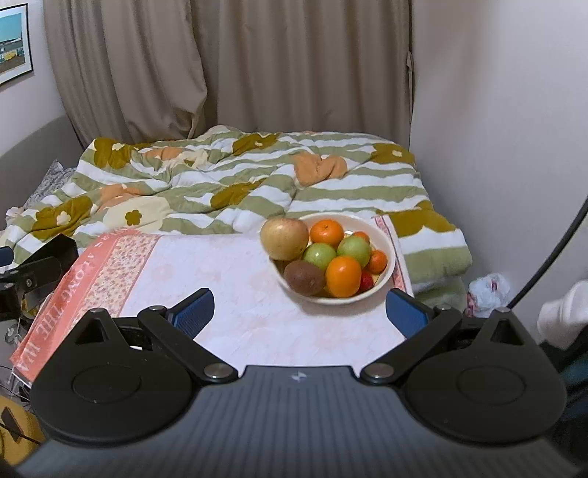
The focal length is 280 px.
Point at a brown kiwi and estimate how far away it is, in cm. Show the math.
Location: (304, 278)
Endpoints: (284, 268), (323, 287)
Span in pixels = sqrt((323 - 284)**2 + (287 - 268)**2) = 43 px
Physical span ~ 5.8 cm
Distance = focal length * physical span / span in pixels = 280 * 5.8 / 43 = 37.8 cm
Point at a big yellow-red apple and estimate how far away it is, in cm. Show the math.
Location: (283, 238)
Endpoints: (260, 238), (308, 240)
Span in pixels = sqrt((308 - 260)**2 + (240 - 238)**2) = 48 px
Physical span ~ 7.0 cm
Distance = focal length * physical span / span in pixels = 280 * 7.0 / 48 = 40.8 cm
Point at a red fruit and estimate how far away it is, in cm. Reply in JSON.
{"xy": [366, 282], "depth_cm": 38.9}
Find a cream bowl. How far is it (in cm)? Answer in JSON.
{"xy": [384, 241], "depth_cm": 44.9}
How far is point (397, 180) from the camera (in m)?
0.964
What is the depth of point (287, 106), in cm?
145.7
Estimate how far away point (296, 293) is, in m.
0.373
